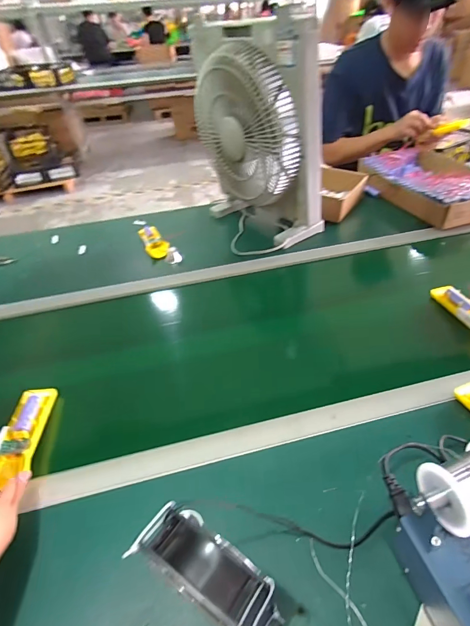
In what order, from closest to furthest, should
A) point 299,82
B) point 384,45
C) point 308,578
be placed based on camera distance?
point 308,578, point 299,82, point 384,45

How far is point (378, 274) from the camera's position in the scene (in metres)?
1.375

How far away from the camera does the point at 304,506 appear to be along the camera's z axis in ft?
1.314

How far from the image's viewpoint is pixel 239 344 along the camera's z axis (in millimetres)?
1242

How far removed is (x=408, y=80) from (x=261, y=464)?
4.264ft

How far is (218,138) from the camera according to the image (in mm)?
890

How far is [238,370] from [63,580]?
3.055 feet

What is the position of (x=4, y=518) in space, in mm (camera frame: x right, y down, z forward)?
(-252, 231, 398)

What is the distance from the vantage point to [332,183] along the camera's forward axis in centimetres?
107.9

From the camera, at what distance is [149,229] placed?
979 mm

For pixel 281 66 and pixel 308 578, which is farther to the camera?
pixel 281 66

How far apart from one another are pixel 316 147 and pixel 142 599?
82.0cm

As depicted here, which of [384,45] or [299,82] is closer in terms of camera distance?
[299,82]

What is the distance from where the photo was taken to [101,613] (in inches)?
13.95

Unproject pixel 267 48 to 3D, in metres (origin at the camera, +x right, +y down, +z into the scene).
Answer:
(0.069, -0.486, 0.701)

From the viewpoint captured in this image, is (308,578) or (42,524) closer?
(308,578)

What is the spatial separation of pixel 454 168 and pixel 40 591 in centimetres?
122.0

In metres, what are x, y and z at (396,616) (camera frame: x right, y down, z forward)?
(0.161, 0.304, 0.300)

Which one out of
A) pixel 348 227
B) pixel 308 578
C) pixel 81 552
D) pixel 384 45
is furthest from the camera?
pixel 384 45

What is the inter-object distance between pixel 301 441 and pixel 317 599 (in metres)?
0.186

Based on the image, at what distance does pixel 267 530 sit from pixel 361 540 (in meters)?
0.108

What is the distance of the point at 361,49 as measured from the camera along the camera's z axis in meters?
1.159

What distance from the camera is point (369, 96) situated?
1.207 m
